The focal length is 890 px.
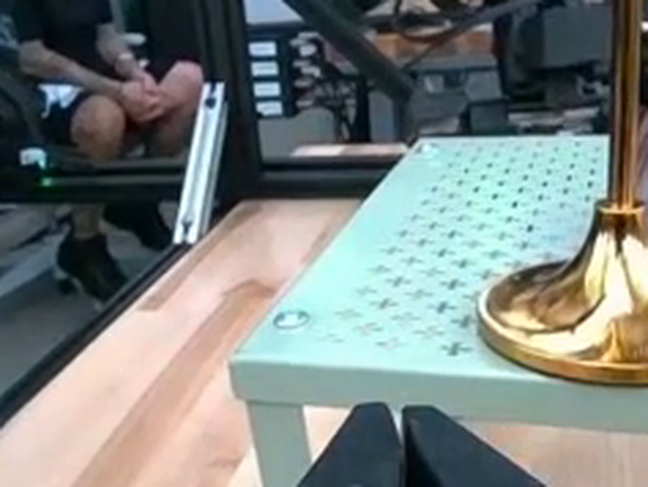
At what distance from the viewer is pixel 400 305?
0.24 m

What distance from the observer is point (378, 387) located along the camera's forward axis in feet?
0.68

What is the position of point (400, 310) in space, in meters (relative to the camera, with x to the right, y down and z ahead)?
(0.020, 0.018, 0.235)

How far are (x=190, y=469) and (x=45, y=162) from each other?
54.3cm

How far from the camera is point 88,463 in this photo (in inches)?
16.72

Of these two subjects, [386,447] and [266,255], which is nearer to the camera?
[386,447]

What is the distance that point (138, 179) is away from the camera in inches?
33.46

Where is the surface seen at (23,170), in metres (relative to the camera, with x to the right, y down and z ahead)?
(-0.296, -0.070, 0.885)

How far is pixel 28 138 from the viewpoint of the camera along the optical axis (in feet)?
2.87

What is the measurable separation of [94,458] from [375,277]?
9.15 inches

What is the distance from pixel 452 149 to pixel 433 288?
148 millimetres

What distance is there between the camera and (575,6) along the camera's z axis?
1.733 ft

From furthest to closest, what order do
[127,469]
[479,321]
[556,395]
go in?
[127,469] → [479,321] → [556,395]

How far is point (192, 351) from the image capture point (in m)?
0.53

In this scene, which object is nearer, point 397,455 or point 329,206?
point 397,455

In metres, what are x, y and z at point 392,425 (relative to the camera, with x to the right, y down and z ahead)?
(0.007, 0.020, 0.096)

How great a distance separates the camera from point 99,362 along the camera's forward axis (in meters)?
0.53

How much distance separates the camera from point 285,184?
2.673ft

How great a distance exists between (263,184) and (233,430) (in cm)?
40.4

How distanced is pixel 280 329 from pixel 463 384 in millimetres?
53

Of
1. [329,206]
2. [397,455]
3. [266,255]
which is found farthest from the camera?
[329,206]

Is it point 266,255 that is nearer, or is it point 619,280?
point 619,280

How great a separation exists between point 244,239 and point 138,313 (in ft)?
0.49
